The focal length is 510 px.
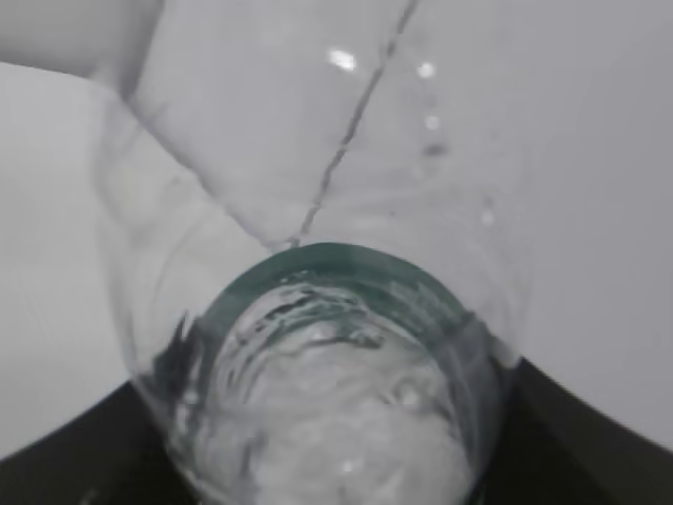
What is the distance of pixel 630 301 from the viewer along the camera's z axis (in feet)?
1.06

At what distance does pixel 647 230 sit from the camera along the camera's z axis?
315 millimetres

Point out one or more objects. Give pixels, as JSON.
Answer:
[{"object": "bottle", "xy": [326, 357]}]

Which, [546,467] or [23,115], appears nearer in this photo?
[546,467]

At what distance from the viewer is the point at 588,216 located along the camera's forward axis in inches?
13.05

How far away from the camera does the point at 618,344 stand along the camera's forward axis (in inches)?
12.92

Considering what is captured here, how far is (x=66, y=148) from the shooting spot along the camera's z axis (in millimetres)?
518

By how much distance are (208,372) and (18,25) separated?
69.7cm

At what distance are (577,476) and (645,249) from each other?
0.30 meters

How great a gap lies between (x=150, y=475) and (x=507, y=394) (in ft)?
0.18

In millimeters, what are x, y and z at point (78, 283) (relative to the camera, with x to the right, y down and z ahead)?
(-179, 34, 357)

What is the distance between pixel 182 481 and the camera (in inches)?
3.52

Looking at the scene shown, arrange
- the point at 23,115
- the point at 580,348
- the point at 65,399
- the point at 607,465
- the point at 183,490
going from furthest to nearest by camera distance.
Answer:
the point at 23,115 > the point at 580,348 > the point at 65,399 > the point at 183,490 > the point at 607,465

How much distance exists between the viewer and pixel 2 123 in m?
0.51

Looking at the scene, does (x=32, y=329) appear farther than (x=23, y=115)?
No

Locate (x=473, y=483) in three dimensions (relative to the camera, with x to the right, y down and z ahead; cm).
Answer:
(2.6, 4.8, 9.9)

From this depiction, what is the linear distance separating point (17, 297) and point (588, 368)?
14.38 inches

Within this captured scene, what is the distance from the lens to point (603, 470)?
0.06m
